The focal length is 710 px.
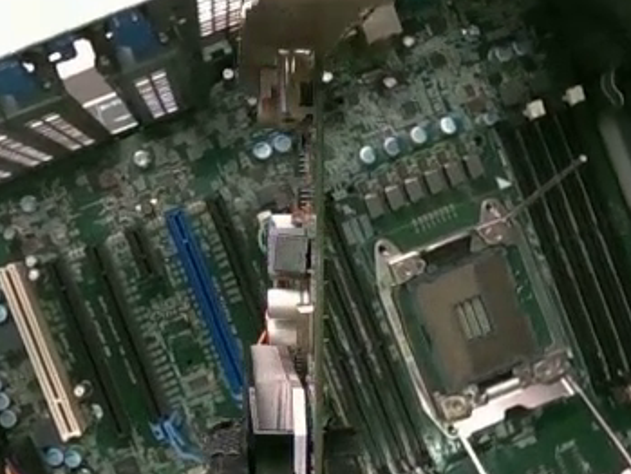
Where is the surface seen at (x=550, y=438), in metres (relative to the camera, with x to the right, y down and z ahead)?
(0.114, 0.098, 0.358)

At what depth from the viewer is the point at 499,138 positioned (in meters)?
0.355

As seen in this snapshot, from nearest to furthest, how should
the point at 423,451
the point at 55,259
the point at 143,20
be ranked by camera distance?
the point at 143,20, the point at 55,259, the point at 423,451

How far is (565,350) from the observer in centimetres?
35.7

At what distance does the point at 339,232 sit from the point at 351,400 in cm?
8.0

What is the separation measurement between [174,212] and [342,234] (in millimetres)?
80

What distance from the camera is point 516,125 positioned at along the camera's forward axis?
340mm

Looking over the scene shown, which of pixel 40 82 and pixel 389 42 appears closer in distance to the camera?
pixel 40 82

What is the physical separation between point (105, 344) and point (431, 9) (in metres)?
0.224

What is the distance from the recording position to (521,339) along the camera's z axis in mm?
354

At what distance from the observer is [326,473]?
132 millimetres

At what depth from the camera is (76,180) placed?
1.082ft

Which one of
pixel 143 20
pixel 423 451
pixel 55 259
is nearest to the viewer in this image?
pixel 143 20

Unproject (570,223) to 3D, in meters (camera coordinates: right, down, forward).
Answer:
(0.122, -0.007, 0.358)

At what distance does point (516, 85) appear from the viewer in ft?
1.157

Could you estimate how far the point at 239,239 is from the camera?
0.338 metres

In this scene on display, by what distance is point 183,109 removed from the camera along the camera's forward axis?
1.077ft

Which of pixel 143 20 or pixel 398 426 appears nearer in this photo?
pixel 143 20

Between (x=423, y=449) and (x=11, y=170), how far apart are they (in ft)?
0.760

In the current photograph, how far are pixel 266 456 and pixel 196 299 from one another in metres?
0.204

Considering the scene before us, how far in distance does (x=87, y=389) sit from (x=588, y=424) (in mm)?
242

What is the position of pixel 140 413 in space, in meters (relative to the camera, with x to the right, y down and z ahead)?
(-0.083, 0.084, 0.332)

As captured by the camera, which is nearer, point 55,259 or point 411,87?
point 55,259
